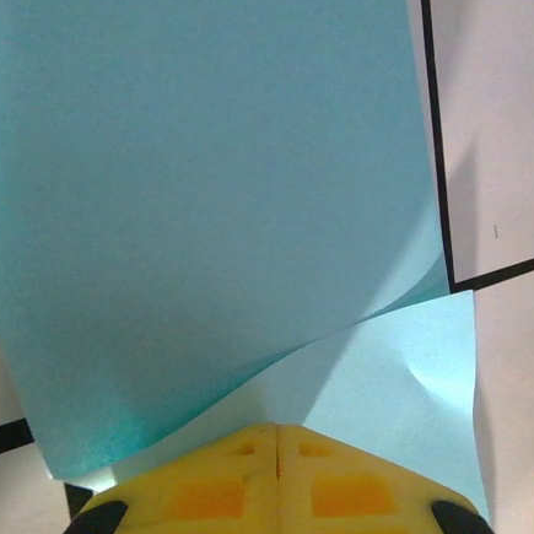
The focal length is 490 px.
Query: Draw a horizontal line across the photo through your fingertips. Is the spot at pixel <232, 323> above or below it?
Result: above
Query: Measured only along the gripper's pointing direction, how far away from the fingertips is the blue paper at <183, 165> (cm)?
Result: 1.5 centimetres
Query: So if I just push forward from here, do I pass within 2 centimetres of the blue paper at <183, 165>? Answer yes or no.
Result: no
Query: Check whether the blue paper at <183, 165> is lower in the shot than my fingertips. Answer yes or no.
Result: no
